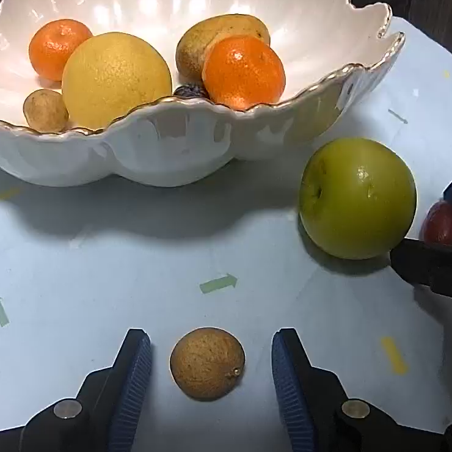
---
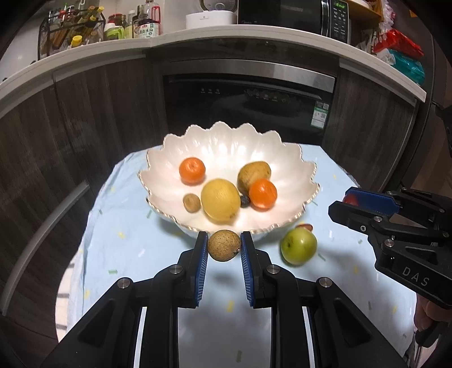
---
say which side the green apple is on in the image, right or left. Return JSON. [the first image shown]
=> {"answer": "right"}
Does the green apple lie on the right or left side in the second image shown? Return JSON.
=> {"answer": "right"}
